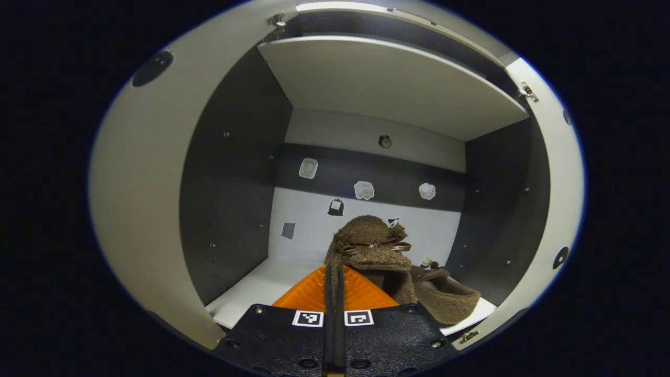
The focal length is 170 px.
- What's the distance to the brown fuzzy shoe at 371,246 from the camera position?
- 14.8 centimetres
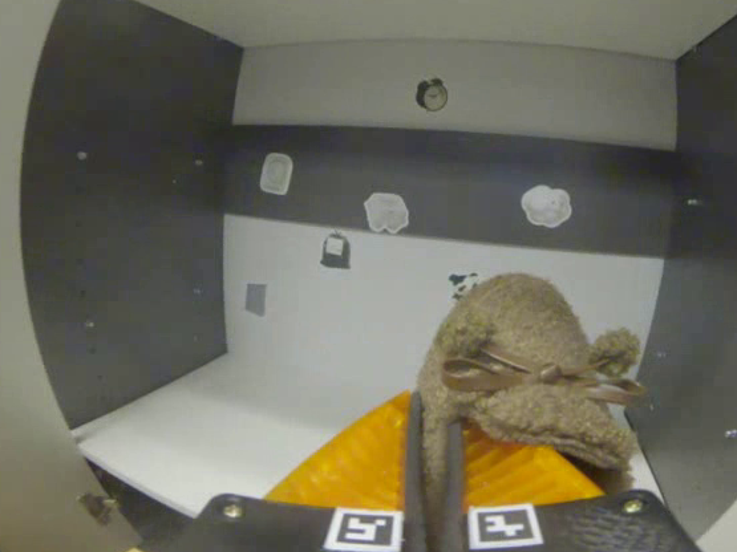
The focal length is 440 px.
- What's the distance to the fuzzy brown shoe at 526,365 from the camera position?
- 13.1 centimetres
